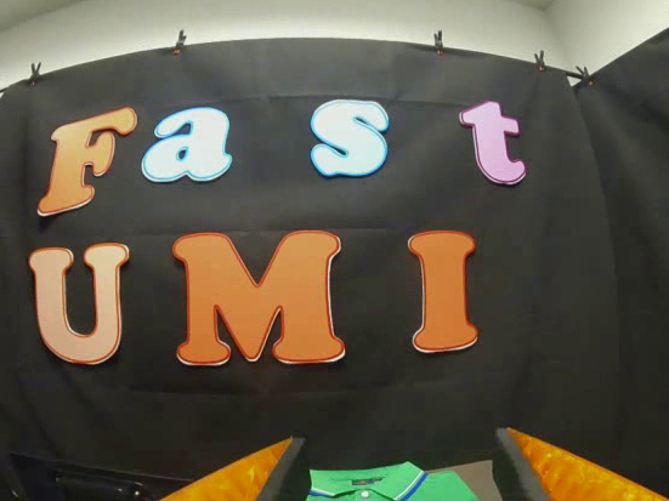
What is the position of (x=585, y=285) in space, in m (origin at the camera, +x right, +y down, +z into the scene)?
(0.655, 0.097, 0.892)

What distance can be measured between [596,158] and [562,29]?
1.69 meters

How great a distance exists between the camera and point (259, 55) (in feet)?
3.54

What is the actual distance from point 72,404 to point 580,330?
1.36 metres

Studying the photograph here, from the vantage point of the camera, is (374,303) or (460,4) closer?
(374,303)

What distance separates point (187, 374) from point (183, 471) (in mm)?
291

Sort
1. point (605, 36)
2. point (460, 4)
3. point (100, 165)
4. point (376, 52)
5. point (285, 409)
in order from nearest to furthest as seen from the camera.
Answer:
point (285, 409) → point (100, 165) → point (376, 52) → point (605, 36) → point (460, 4)

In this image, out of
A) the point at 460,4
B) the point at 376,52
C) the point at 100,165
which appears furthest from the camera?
the point at 460,4

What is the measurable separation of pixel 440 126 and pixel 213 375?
3.013 ft

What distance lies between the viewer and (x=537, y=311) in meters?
0.89

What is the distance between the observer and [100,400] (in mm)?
802

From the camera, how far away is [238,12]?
1749mm

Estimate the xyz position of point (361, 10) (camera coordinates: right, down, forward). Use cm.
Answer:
(7.9, -154.1, 183.2)

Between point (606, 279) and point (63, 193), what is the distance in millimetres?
1523

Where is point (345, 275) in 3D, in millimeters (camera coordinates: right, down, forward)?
(23, 65, 885)

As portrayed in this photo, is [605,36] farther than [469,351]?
Yes

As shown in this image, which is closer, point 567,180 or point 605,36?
point 567,180

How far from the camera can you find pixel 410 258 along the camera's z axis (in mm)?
906

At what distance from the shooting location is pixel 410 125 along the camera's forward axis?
3.325 feet

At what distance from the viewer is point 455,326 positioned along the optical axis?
87.4cm

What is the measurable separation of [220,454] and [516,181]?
1089mm

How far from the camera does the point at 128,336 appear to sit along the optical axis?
0.83 meters

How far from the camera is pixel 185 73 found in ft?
3.45
